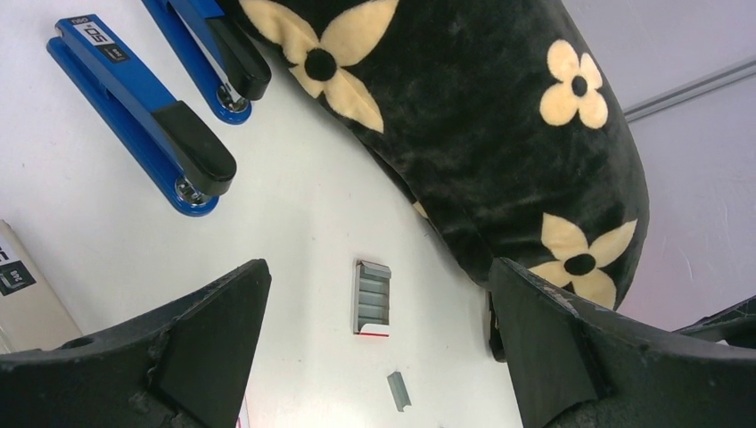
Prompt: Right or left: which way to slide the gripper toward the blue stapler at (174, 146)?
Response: Left.

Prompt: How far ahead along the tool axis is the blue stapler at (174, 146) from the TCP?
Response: Around 0.118m.

